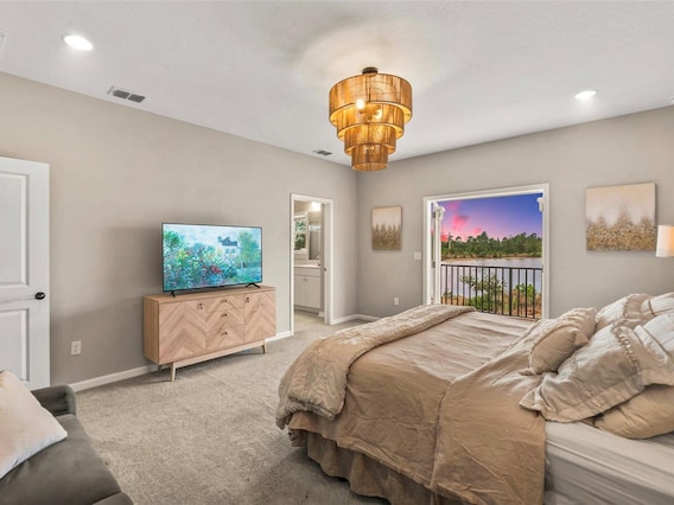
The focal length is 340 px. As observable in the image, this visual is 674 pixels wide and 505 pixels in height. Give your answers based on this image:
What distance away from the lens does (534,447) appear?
133cm

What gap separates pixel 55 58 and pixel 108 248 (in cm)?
162

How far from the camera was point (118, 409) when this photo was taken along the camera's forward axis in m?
2.71

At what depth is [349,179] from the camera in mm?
6061

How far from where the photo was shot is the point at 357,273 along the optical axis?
20.5ft

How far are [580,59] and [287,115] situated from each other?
2575 millimetres

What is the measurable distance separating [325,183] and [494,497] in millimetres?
4775

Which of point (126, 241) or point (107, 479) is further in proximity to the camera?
point (126, 241)

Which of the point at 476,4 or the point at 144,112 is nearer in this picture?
the point at 476,4

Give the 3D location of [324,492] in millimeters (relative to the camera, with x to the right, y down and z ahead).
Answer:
(-72, 1295, 1846)

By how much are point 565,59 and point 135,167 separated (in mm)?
3912

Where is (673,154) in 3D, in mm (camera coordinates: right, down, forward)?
(3352, -980, 3601)

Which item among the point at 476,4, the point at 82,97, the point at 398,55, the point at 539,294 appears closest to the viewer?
the point at 476,4

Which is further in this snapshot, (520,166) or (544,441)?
(520,166)

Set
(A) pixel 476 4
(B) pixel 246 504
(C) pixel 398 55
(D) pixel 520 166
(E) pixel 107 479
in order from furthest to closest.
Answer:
(D) pixel 520 166, (C) pixel 398 55, (A) pixel 476 4, (B) pixel 246 504, (E) pixel 107 479

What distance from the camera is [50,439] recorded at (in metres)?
1.34

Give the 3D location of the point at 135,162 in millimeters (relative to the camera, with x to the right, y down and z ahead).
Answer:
(-2084, -926, 3435)

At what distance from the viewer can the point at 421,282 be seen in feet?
17.8

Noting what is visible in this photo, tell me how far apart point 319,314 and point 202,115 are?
400 centimetres

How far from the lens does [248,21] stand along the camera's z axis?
214 centimetres

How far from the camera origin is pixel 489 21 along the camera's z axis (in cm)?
221

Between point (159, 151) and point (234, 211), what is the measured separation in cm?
109

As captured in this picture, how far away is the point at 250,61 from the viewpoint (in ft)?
8.47
